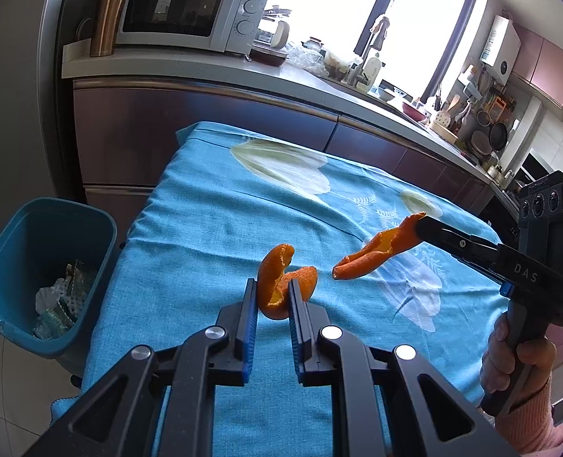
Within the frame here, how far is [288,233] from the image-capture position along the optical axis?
10.15 inches

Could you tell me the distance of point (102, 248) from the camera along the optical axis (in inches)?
10.51

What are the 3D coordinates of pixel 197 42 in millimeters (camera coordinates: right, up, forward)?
(-226, 514, 497)

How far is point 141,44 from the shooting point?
459 mm

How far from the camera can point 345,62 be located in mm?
885

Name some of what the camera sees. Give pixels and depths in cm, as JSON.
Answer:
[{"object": "bin", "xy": [82, 222], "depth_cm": 24.5}]

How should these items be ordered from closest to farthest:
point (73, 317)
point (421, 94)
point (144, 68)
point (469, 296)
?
point (73, 317) → point (469, 296) → point (144, 68) → point (421, 94)

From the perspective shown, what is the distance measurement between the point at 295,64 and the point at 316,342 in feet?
3.459

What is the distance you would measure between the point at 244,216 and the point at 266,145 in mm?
169

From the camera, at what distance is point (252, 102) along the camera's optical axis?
20.77 inches

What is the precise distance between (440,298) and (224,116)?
1.886 feet

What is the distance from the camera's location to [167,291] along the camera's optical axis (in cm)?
16.6

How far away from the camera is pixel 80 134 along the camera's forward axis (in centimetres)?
42.2

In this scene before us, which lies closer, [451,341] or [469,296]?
[451,341]

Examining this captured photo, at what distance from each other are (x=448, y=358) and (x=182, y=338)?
0.286m

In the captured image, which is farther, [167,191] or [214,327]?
[167,191]

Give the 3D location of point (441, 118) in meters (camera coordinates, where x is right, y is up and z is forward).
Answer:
(1.105, 0.742, 1.268)

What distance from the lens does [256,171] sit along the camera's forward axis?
319mm
